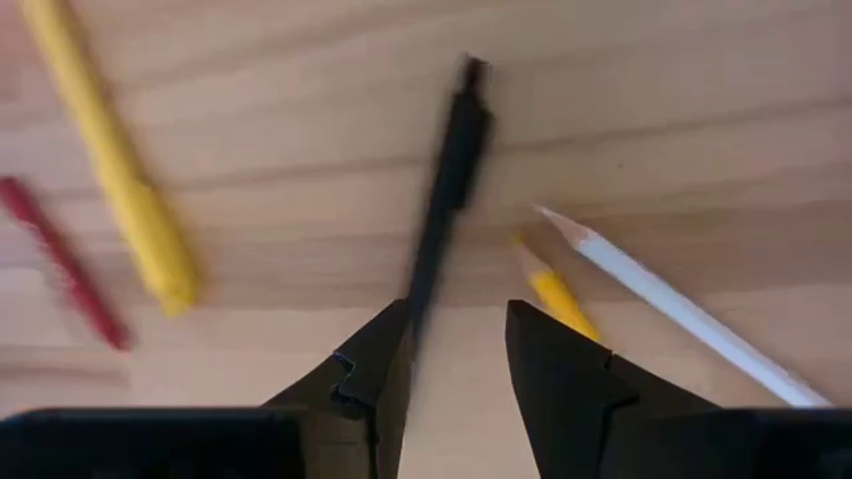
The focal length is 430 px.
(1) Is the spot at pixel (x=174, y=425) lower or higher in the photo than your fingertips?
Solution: lower
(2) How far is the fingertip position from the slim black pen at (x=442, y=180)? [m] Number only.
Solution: 0.040
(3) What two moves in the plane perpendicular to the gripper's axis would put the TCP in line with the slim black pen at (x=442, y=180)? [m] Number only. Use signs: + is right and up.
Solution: -0.005, 0.029
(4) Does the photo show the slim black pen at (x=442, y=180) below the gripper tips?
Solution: no
